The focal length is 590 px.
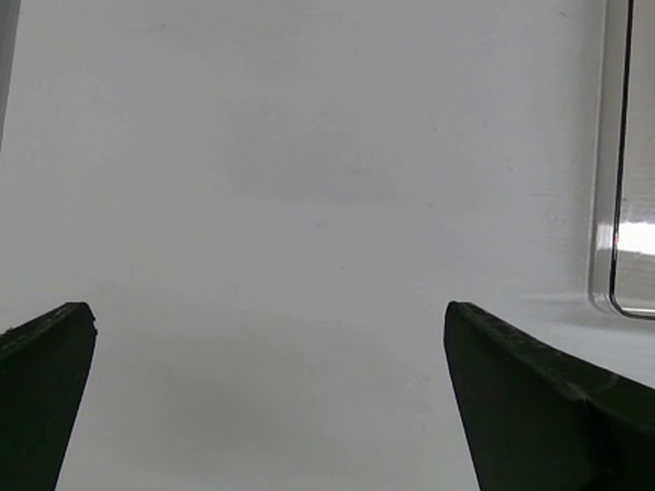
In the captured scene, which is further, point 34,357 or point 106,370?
point 106,370

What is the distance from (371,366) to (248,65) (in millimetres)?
194

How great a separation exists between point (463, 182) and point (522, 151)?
0.03m

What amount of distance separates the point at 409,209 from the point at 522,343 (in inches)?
8.56

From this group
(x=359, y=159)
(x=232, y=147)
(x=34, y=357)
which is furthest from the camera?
(x=232, y=147)

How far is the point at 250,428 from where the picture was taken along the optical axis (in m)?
0.34

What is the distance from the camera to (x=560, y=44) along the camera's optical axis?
312 millimetres

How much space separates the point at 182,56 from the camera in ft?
1.23

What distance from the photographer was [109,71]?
390mm

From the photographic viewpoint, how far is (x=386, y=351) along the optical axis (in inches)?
12.74

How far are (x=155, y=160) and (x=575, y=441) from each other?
0.33 metres

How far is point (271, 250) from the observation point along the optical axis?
0.35 m

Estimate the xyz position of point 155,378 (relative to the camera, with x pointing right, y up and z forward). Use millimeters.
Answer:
(-107, -83, 361)

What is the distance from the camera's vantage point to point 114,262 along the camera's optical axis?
1.233ft

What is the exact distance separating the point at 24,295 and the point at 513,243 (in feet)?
1.04

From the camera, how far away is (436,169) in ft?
1.06

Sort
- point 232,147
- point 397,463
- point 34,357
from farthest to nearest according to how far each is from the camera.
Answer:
point 232,147 > point 397,463 > point 34,357

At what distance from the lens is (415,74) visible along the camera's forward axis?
1.090 ft

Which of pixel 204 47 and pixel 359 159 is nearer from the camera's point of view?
pixel 359 159

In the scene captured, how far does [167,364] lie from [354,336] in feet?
0.39

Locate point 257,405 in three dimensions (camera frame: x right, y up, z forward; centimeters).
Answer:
(-4.1, -9.3, 34.1)

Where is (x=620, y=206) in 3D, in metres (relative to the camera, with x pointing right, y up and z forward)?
(0.143, 0.019, 0.299)
